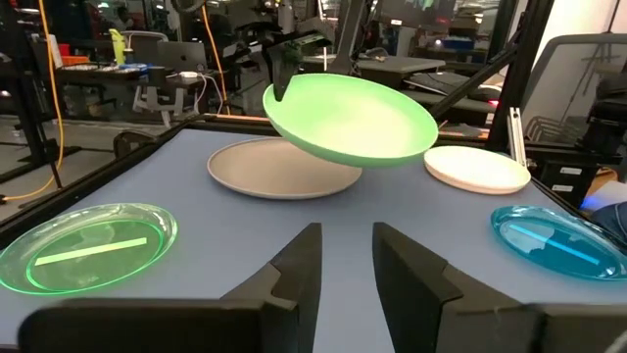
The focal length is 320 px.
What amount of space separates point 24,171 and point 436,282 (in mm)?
3265

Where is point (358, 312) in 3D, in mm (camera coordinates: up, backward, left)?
(-123, -296, -39)

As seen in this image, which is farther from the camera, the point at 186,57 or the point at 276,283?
the point at 186,57

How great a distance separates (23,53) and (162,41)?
2.562ft

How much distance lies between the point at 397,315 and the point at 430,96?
1.052 meters

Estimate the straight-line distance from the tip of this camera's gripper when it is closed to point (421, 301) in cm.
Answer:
4.5

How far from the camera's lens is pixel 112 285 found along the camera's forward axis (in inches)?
12.01

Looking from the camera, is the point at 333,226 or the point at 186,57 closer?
the point at 333,226

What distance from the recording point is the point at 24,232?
1.207 ft

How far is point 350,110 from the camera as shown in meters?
0.526

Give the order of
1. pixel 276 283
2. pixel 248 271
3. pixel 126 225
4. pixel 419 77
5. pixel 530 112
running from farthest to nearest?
pixel 530 112 → pixel 419 77 → pixel 126 225 → pixel 248 271 → pixel 276 283

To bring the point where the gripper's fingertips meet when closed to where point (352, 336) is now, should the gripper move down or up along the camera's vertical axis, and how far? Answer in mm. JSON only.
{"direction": "down", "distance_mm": 116}

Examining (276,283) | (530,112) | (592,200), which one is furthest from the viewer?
(530,112)

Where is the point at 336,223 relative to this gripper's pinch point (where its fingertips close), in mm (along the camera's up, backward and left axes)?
(-38, -321, -17)

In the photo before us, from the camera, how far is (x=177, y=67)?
2.270 metres

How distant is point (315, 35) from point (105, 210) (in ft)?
1.209

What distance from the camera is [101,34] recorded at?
9.893 feet

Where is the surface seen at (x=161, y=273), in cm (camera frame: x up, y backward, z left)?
(-9.6, -32.6, 16.0)

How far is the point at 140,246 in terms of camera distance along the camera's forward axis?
14.16 inches

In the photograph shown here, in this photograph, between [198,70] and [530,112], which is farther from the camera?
[198,70]

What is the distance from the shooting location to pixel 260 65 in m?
0.500

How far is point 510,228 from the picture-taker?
435 millimetres

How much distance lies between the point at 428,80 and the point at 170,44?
6.299ft

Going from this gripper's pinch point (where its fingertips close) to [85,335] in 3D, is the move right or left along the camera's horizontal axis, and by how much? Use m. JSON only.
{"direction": "left", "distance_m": 0.036}

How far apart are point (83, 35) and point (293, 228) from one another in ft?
11.944

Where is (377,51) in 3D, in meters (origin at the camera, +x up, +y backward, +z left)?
(0.510, -1.250, -0.243)

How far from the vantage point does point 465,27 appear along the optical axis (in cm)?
337.8
